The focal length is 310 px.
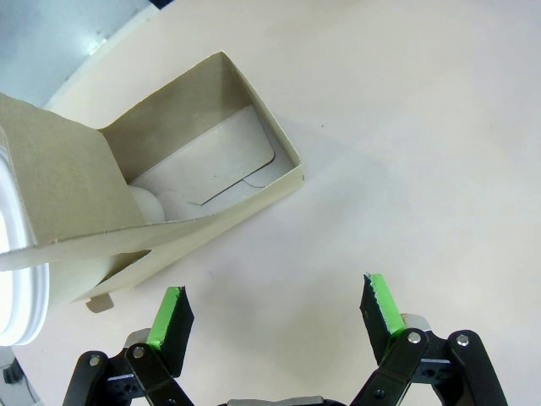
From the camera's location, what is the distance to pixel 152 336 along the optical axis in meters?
0.099

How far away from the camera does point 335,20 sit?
24.6 cm

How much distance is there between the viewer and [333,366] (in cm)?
22.6

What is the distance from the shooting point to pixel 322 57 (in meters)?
0.245

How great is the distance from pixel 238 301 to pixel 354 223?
0.366 ft

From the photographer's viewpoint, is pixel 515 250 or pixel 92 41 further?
pixel 92 41

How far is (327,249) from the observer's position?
0.768ft

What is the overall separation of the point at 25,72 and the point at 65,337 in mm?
2107

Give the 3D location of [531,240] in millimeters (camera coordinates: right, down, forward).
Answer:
(239, 30, 207)

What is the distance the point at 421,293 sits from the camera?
0.724ft

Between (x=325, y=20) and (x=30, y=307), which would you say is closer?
(x=30, y=307)

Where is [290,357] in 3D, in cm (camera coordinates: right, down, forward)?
(1.6, 12.3, 23.2)

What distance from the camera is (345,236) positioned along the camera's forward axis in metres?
0.233

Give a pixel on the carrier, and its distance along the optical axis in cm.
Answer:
[211, 127], 25.2 cm

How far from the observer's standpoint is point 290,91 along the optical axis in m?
0.247

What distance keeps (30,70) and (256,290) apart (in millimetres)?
2180

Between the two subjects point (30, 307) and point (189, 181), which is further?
point (189, 181)

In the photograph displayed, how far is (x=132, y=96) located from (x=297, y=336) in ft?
0.883
